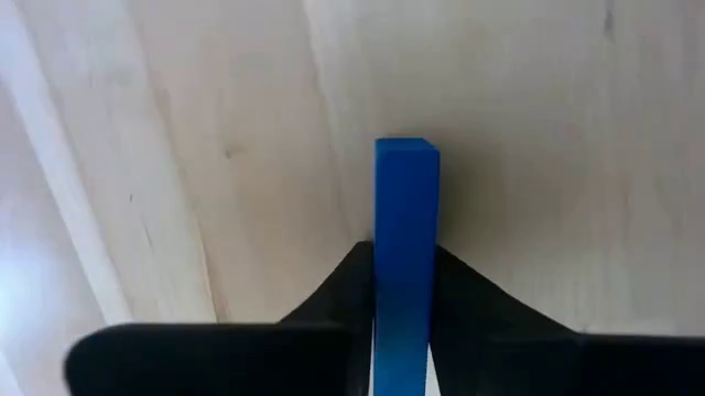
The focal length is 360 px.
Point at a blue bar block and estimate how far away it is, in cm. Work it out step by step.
Pixel: (405, 220)
Endpoints: (374, 266), (433, 267)
Span in pixels = sqrt((433 - 374)^2 + (267 - 266)^2) = 59 px
Real span: about 1.4 cm
Depth = focal length * real span / span in pixels = 360 * 1.4 / 59 = 8.5 cm
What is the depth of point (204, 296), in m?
0.116
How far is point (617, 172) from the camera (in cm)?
9.4
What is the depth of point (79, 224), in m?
0.113
